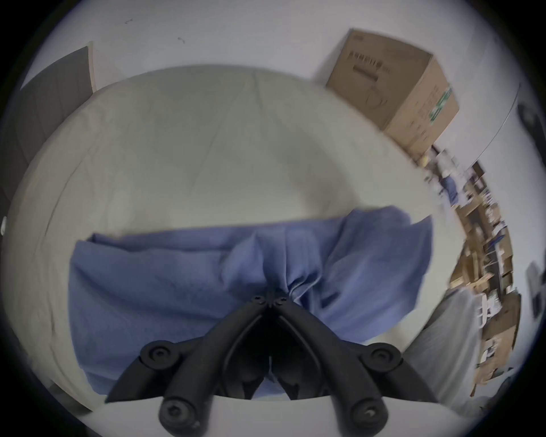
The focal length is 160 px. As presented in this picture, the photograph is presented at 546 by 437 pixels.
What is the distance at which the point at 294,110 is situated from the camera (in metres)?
0.313

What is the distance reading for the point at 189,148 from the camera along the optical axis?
0.582ft

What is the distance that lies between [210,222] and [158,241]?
0.051 meters

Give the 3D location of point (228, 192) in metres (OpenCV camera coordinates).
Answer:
(-0.046, -0.028, 0.162)

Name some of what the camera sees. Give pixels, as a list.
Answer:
- blue shirt [166,284]

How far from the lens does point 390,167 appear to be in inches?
13.11

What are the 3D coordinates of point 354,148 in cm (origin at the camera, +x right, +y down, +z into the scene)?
(17.5, -15.3, 30.2)

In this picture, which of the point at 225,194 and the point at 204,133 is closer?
the point at 225,194

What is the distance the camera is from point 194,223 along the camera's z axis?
0.136 metres

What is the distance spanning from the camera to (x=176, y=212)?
0.136 metres

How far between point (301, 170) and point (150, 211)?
18.5cm

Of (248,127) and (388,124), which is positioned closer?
(248,127)

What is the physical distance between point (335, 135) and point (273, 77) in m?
0.422

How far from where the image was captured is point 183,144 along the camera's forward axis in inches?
6.99

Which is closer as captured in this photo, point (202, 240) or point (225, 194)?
point (202, 240)

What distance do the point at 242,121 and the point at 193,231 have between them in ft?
0.661

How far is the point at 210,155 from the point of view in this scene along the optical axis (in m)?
0.180

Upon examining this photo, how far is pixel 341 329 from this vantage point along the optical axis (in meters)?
0.125
